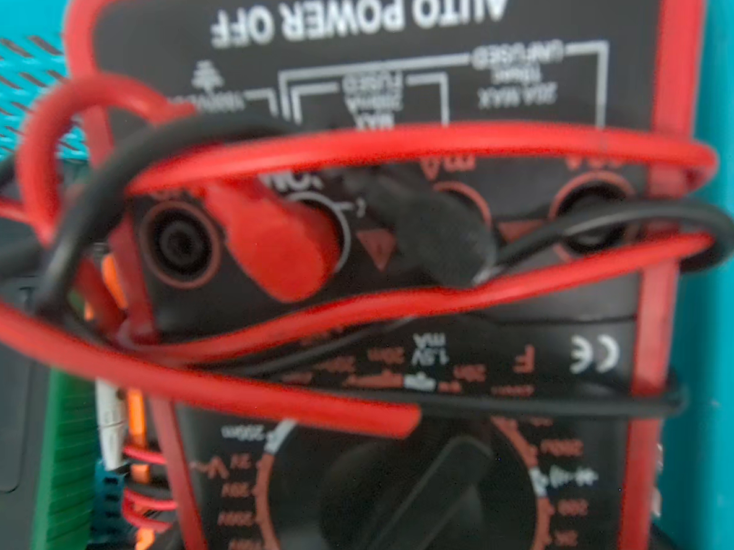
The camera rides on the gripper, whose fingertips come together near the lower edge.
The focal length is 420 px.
The up/down offset of the dark multimeter from the tool axis, in the gripper frame, is 9.2 centimetres up.
Seen from the wrist camera, the dark multimeter is offset from the fingertips by 0.5 centimetres left.
